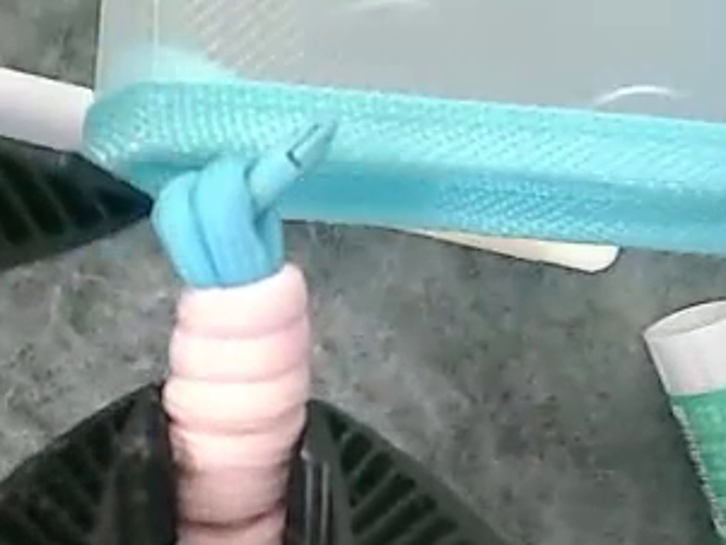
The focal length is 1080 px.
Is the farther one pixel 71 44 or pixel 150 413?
pixel 71 44

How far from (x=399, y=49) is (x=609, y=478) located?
0.095m

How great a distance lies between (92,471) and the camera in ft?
0.379

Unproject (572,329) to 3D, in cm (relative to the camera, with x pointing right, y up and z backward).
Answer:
(4.2, -1.1, -22.1)

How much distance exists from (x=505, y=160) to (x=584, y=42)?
0.074m

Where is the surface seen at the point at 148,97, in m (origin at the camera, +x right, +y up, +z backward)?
(-0.028, 0.023, -0.141)

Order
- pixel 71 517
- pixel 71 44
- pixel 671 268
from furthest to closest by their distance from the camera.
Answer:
pixel 671 268
pixel 71 44
pixel 71 517

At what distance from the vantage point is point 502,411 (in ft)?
0.716

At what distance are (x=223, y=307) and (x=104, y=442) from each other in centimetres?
2.0

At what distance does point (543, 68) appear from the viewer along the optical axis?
0.216 metres

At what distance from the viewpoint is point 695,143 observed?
16.0 centimetres

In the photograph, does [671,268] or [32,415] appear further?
[671,268]

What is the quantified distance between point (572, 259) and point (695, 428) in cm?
3.9

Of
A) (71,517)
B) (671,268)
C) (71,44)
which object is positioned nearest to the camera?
(71,517)

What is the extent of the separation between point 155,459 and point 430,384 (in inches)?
3.99

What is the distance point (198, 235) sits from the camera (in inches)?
4.84

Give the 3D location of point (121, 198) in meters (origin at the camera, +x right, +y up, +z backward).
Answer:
(-0.027, 0.008, -0.122)

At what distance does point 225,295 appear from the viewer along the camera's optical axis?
12.4 centimetres

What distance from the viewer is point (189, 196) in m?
0.123

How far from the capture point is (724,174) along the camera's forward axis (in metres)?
0.160

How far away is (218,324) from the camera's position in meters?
0.124

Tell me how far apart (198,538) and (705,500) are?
132 millimetres

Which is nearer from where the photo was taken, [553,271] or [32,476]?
[32,476]
